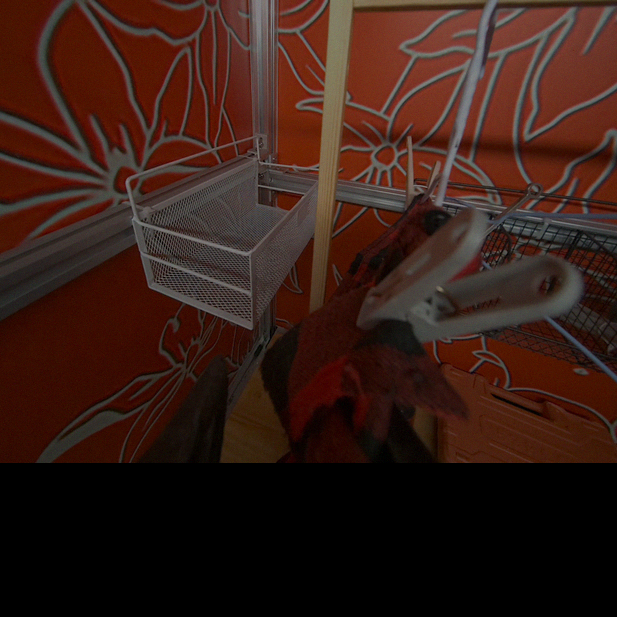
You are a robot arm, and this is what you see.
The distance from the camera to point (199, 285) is 0.264 meters.
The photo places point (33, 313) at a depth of 0.206 meters.
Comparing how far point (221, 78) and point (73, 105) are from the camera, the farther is point (221, 78).
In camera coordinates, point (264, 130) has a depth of 0.472 meters.
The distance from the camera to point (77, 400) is 0.261 meters.
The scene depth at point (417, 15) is 0.359 meters.
